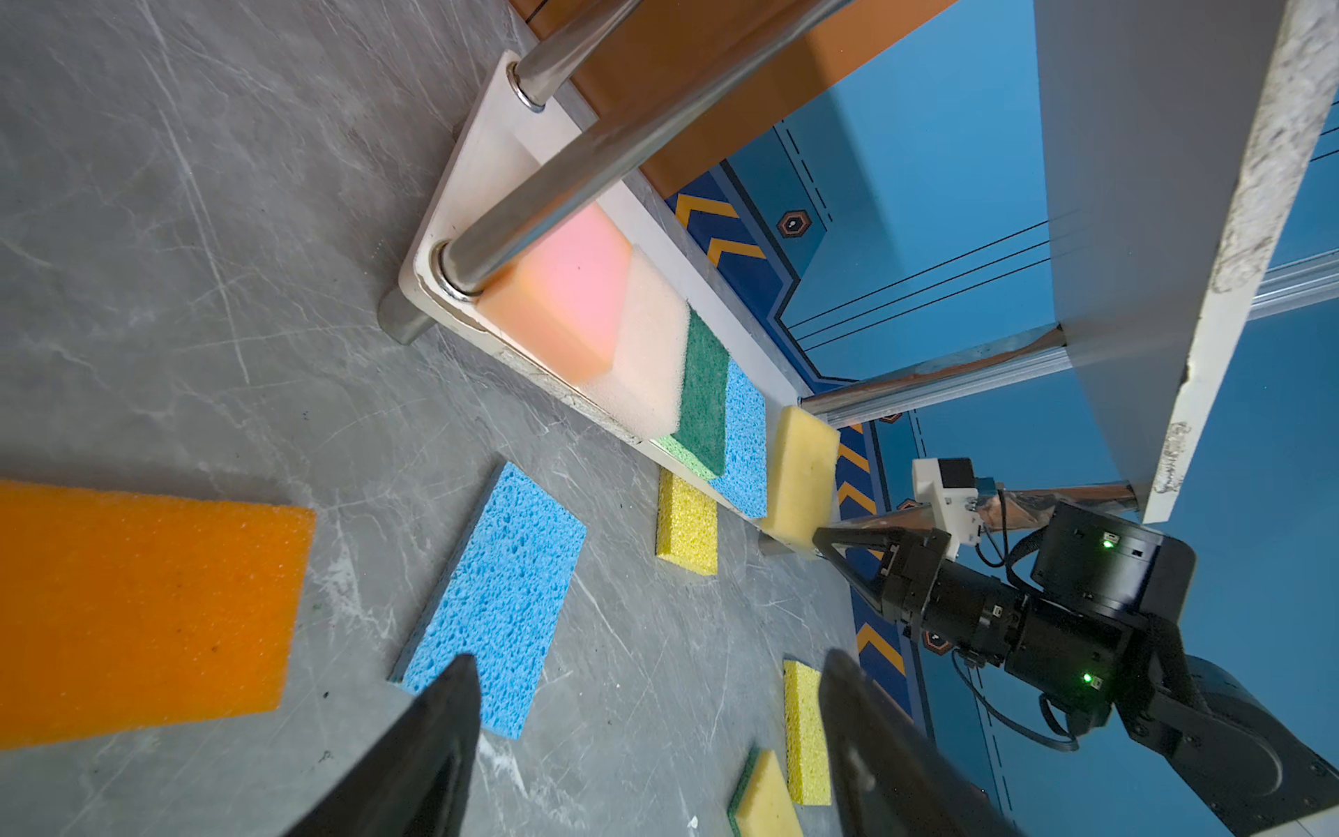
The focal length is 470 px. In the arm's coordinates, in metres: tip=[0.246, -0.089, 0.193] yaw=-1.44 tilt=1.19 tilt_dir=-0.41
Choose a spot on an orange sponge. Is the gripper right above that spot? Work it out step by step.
Orange sponge: pixel (150, 591)
Going straight down, the gripper lands at: (297, 671)
Offset right in the picture ≈ -0.055 m
Offset up in the picture ≈ 0.023 m
Picture right, in the arm's axes = (cos(yaw), sin(yaw)) = (cos(-1.44), sin(-1.44)) = (0.130, -0.991)
Picture up, in the arm's axes = (-sin(yaw), cos(yaw)) = (0.991, 0.130)
Move = offset right × picture right + offset up × picture up = -0.055 × (0.130, -0.991) + 0.023 × (0.991, 0.130) = (0.016, 0.057) m
New position = tip + move = (0.246, -0.089) + (0.016, 0.057) = (0.262, -0.032) m
Length of the move = √(0.016² + 0.057²) = 0.059 m
Lined up (within 0.02 m)? 0.059 ≥ 0.02, so no
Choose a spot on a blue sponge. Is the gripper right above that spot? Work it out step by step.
Blue sponge: pixel (490, 614)
Going straight down, the gripper lands at: (297, 671)
Offset right in the picture ≈ 0.079 m
Offset up in the picture ≈ 0.024 m
Picture right, in the arm's axes = (cos(yaw), sin(yaw)) = (cos(-1.44), sin(-1.44)) = (0.130, -0.991)
Picture up, in the arm's axes = (-sin(yaw), cos(yaw)) = (0.991, 0.130)
Move = offset right × picture right + offset up × picture up = 0.079 × (0.130, -0.991) + 0.024 × (0.991, 0.130) = (0.034, -0.075) m
New position = tip + move = (0.246, -0.089) + (0.034, -0.075) = (0.280, -0.164) m
Length of the move = √(0.034² + (-0.075)²) = 0.082 m
Lined up (within 0.02 m)? 0.082 ≥ 0.02, so no
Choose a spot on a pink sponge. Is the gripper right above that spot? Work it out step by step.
Pink sponge: pixel (555, 294)
Going straight down, the gripper lands at: (297, 671)
Offset right in the picture ≈ 0.036 m
Offset up in the picture ≈ 0.158 m
Picture right, in the arm's axes = (cos(yaw), sin(yaw)) = (cos(-1.44), sin(-1.44)) = (0.130, -0.991)
Picture up, in the arm's axes = (-sin(yaw), cos(yaw)) = (0.991, 0.130)
Move = offset right × picture right + offset up × picture up = 0.036 × (0.130, -0.991) + 0.158 × (0.991, 0.130) = (0.161, -0.015) m
New position = tip + move = (0.246, -0.089) + (0.161, -0.015) = (0.407, -0.104) m
Length of the move = √(0.161² + (-0.015)²) = 0.162 m
Lined up (within 0.02 m)? 0.162 ≥ 0.02, so no
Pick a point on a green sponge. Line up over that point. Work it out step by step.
Green sponge: pixel (694, 446)
Going straight down, the gripper lands at: (297, 671)
Offset right in the picture ≈ 0.178 m
Offset up in the picture ≈ 0.129 m
Picture right, in the arm's axes = (cos(yaw), sin(yaw)) = (cos(-1.44), sin(-1.44)) = (0.130, -0.991)
Picture up, in the arm's axes = (-sin(yaw), cos(yaw)) = (0.991, 0.130)
Move = offset right × picture right + offset up × picture up = 0.178 × (0.130, -0.991) + 0.129 × (0.991, 0.130) = (0.151, -0.160) m
New position = tip + move = (0.246, -0.089) + (0.151, -0.160) = (0.397, -0.249) m
Length of the move = √(0.151² + (-0.160)²) = 0.220 m
Already lined up (within 0.02 m)? 0.220 ≥ 0.02, so no
